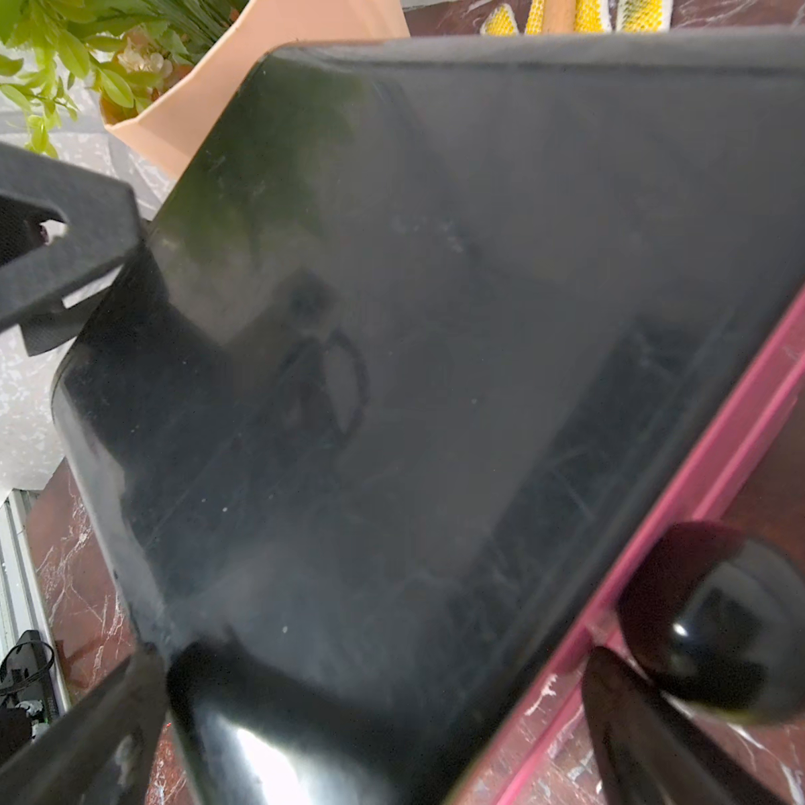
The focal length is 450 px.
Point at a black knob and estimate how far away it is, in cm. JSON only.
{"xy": [725, 616], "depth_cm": 6.9}
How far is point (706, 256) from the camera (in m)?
0.071
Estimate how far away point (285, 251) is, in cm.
12.8
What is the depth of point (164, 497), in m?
0.118
